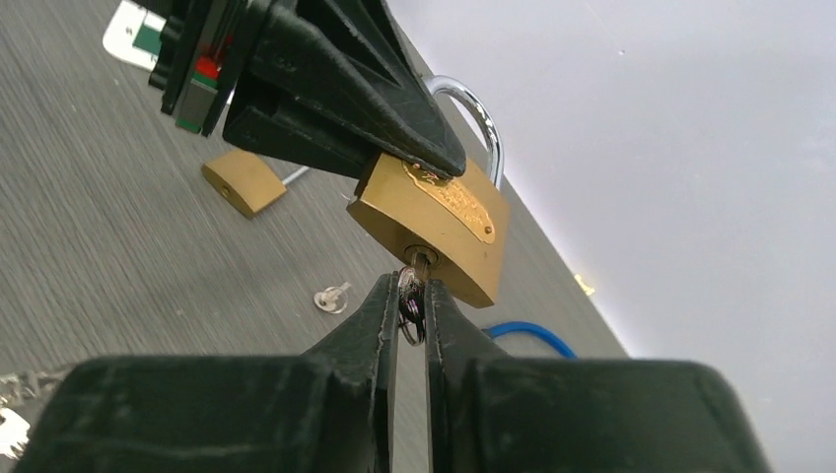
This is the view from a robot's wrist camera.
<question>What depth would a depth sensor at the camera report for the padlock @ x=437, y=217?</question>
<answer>approx. 5.8 inches</answer>
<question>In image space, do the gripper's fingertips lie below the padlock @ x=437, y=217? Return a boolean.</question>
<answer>true</answer>
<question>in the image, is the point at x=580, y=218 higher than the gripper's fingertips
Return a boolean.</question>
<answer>true</answer>
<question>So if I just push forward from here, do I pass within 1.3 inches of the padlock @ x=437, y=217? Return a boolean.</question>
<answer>true</answer>
